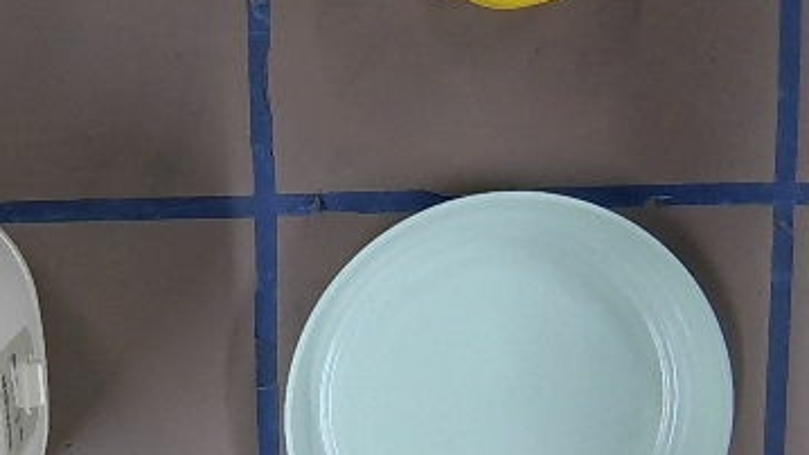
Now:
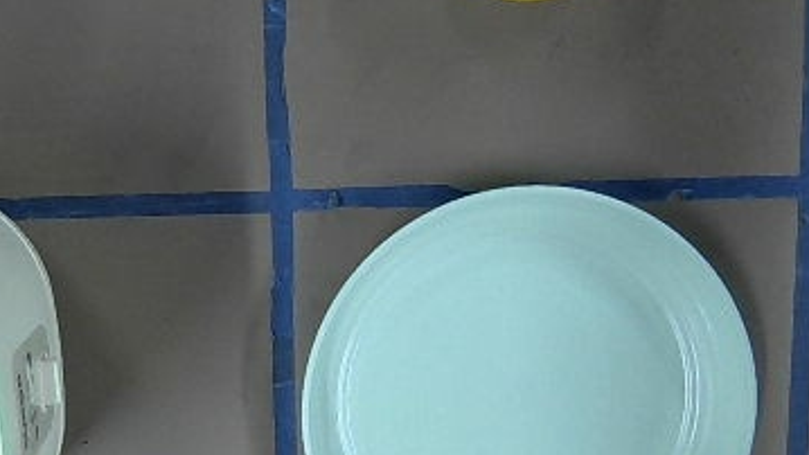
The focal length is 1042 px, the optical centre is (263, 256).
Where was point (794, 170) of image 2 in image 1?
[769, 176]
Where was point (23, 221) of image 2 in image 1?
[8, 224]
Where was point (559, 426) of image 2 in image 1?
[540, 430]
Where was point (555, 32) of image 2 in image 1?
[535, 40]
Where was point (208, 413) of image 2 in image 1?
[191, 416]
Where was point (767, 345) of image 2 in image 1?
[743, 350]
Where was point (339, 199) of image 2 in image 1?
[321, 204]
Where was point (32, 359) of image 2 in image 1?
[17, 360]
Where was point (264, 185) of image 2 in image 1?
[248, 190]
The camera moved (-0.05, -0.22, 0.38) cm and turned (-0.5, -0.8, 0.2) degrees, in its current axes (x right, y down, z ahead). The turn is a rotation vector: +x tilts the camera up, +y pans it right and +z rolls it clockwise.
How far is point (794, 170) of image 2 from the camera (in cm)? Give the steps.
In image 1: (769, 176)
Lens distortion: small
Without the rotation = (769, 176) rotated by (0.5, 0.8, -0.2) degrees = (787, 164)
Disparity in x = 787 - 794 = -7 px, too small to triangulate
Estimated depth: about 46.9 cm
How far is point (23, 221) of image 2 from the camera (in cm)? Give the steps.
In image 1: (8, 224)
Lens distortion: small
Without the rotation = (8, 224) rotated by (0.5, 0.8, -0.2) degrees = (23, 216)
Disparity in y = 216 - 221 = -5 px, too small to triangulate
Estimated depth: about 47.2 cm
